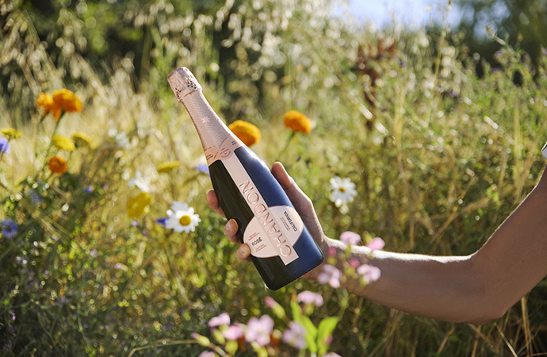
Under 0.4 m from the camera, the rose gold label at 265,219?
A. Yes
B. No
B
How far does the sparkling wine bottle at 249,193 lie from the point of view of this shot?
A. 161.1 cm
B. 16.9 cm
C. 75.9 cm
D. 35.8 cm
C
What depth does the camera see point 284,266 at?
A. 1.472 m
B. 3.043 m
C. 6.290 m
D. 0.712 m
D
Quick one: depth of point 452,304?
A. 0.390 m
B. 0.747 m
B
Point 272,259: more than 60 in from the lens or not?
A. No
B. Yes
A
